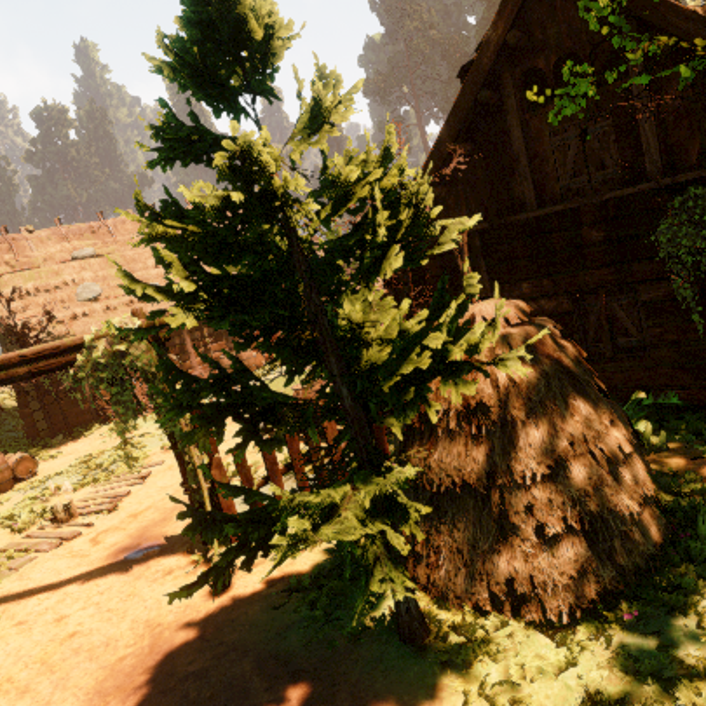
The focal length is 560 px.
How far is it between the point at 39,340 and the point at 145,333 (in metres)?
17.0

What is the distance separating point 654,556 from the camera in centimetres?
613

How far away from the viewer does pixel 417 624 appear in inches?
225

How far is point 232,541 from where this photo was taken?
8753mm

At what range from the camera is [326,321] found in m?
5.00

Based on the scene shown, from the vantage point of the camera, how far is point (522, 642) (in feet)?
18.1

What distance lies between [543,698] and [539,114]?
332 inches

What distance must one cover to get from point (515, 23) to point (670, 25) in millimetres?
2396

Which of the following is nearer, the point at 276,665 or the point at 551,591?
the point at 551,591

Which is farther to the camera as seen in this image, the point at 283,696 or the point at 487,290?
the point at 487,290

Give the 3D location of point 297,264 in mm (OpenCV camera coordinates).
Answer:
(-468, -791, 4853)

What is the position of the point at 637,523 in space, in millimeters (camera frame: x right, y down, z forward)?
(3113, 1840, 6000)

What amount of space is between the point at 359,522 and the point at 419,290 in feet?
25.2

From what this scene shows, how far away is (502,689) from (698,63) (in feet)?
21.2

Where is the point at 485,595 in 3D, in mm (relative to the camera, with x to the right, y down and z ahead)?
(1379, 2454, 5801)

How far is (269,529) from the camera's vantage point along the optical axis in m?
5.05

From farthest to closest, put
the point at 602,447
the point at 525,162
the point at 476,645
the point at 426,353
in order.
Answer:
the point at 525,162 → the point at 602,447 → the point at 476,645 → the point at 426,353

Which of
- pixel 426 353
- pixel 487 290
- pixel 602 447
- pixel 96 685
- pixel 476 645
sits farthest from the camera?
pixel 487 290

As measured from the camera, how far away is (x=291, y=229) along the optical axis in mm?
4785

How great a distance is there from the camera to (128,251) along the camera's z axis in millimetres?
24478

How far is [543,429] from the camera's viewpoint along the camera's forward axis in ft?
19.0

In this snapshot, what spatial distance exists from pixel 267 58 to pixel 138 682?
6556 mm

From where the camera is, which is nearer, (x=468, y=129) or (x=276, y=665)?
(x=276, y=665)
